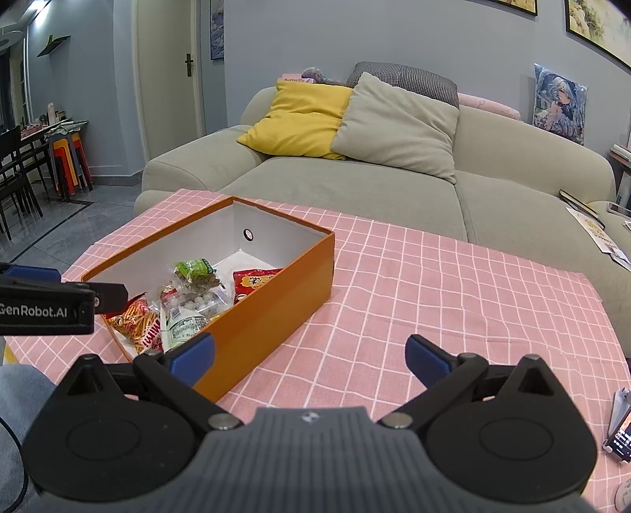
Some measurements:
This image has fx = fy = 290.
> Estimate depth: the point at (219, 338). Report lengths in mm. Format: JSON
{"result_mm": 270}
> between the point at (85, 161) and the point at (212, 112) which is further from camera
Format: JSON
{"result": "point at (212, 112)"}
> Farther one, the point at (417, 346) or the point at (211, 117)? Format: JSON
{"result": "point at (211, 117)"}
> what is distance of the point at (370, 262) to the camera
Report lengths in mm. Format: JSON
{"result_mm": 522}
